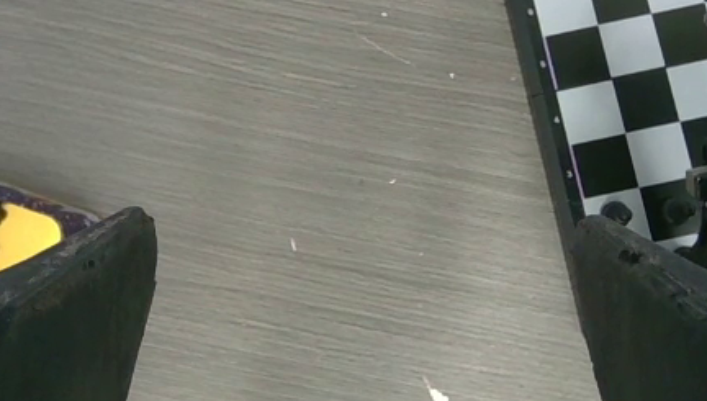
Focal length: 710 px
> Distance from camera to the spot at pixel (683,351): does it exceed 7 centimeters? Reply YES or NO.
YES
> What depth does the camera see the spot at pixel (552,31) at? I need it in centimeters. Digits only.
40.0
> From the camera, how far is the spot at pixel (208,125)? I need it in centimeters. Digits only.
43.1
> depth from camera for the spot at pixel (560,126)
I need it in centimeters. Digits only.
39.8
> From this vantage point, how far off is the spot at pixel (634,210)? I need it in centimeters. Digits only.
39.3
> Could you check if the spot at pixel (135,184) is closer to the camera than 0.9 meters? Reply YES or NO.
YES
